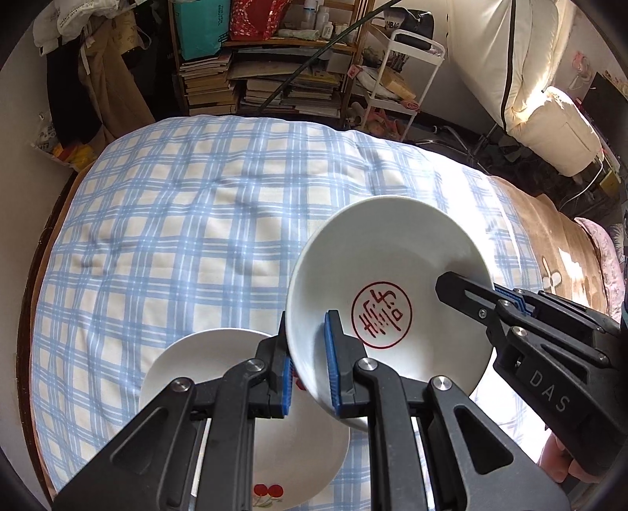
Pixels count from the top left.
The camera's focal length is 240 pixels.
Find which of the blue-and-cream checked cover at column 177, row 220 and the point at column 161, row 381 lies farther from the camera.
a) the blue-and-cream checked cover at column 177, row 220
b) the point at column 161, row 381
a) the blue-and-cream checked cover at column 177, row 220
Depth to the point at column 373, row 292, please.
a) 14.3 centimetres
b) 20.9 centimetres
a) 14.3 centimetres
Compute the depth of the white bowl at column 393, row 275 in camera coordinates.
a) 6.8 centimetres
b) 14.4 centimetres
b) 14.4 centimetres
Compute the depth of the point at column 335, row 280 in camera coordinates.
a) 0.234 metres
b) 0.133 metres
b) 0.133 metres
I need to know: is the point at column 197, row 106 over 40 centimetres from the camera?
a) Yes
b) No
a) Yes
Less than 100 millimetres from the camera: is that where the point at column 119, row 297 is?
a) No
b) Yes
a) No
